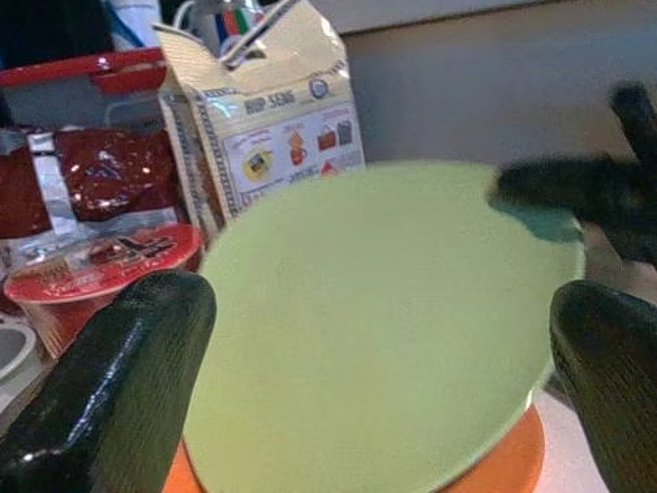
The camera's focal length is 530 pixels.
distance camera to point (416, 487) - 8 in
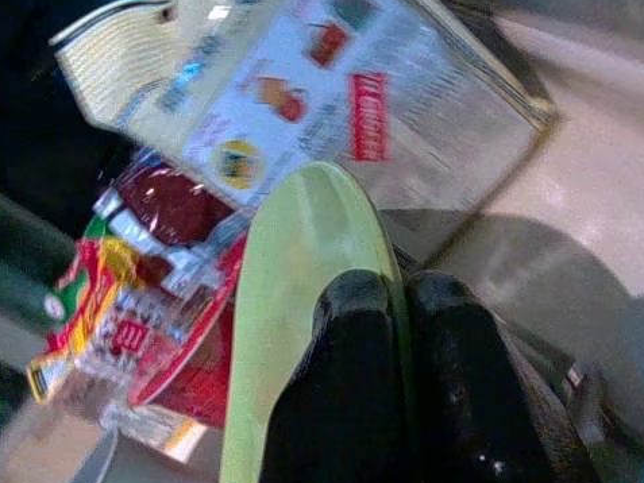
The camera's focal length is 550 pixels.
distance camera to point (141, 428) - 19 in
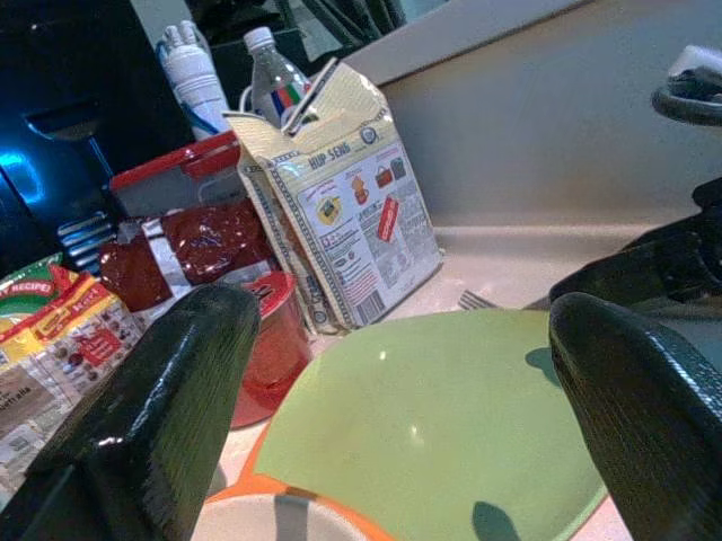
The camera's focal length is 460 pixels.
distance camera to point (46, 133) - 19 in
